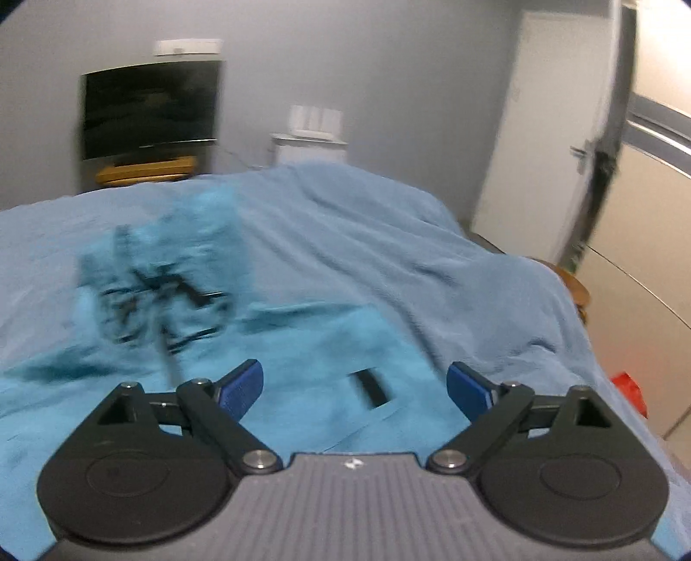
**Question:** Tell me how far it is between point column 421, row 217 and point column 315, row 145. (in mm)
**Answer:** 1291 mm

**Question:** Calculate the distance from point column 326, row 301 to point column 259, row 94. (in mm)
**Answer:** 1742 mm

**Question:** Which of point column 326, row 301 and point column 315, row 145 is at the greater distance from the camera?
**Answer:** point column 315, row 145

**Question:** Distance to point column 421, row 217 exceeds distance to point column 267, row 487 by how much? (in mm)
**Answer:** 654 mm

